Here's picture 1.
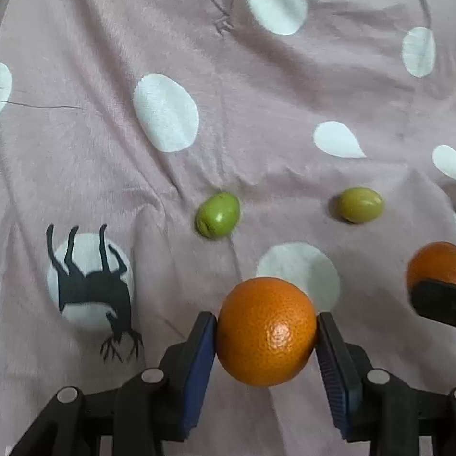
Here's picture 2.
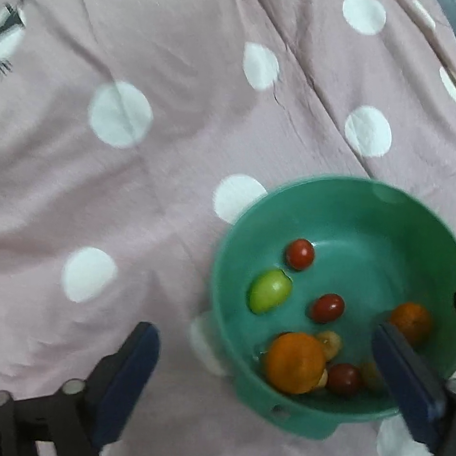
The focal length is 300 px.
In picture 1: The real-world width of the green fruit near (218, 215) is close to 35 millimeters.
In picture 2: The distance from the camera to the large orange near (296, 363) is 186 millimeters.
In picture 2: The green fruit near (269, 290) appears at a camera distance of 256 millimeters.
